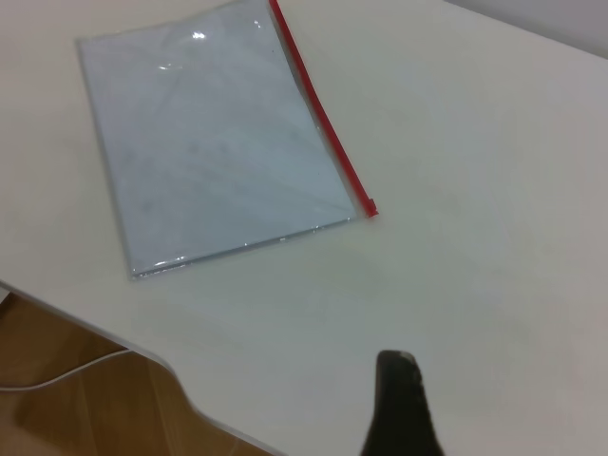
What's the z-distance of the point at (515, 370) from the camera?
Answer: 49.8 centimeters
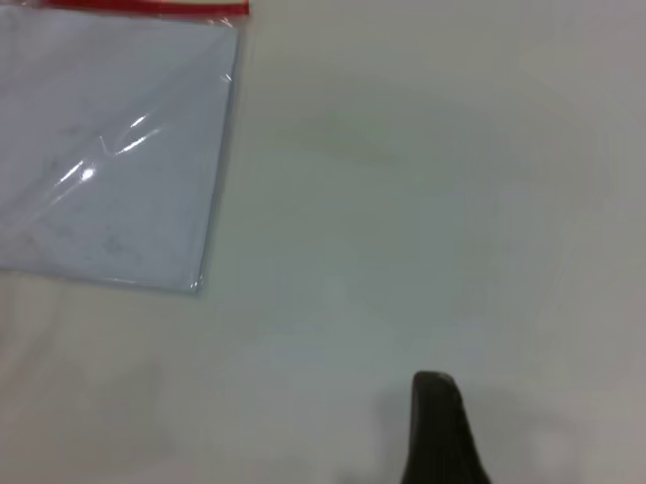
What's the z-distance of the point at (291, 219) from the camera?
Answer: 46.9 centimeters
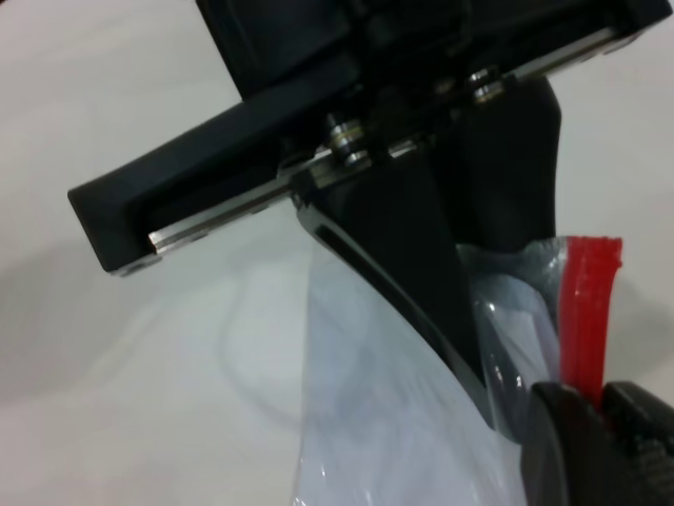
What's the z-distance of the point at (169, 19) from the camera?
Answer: 52.6 centimeters
